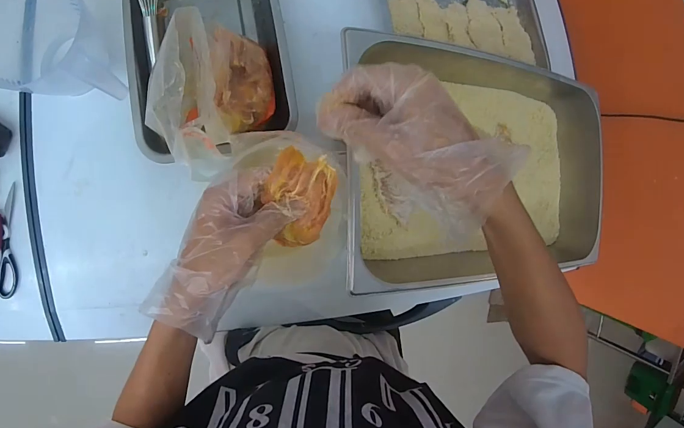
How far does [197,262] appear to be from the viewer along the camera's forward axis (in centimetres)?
29.1

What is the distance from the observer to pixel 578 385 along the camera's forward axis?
11.54 inches

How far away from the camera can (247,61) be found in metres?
0.429

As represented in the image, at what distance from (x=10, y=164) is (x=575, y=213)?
40.05 inches

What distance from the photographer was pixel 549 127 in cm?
68.2

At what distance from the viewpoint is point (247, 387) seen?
14.21 inches

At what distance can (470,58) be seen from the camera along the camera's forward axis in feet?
1.633

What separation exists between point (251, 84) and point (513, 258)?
1.182ft

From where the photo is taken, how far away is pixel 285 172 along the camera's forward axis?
0.303 m

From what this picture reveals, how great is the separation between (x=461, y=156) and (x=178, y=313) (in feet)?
0.829

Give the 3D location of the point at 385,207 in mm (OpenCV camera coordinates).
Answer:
(65, -10, 564)

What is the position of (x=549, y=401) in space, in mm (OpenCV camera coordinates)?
(203, 162, 276)

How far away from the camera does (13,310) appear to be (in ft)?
1.405

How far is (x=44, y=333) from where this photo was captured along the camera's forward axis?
1.478 feet

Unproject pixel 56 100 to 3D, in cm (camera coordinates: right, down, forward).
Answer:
(-42.3, -18.6, 43.0)

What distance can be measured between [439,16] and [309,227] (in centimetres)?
49.1
